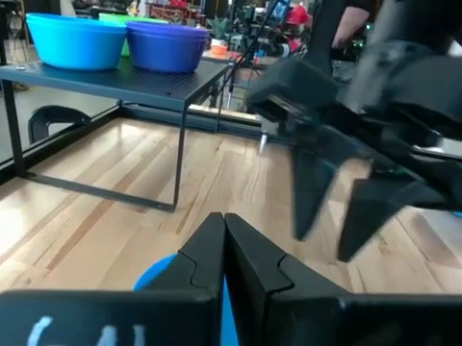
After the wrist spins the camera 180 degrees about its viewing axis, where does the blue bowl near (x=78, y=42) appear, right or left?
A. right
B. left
A.

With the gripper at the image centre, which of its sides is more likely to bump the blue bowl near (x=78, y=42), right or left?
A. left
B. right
A.

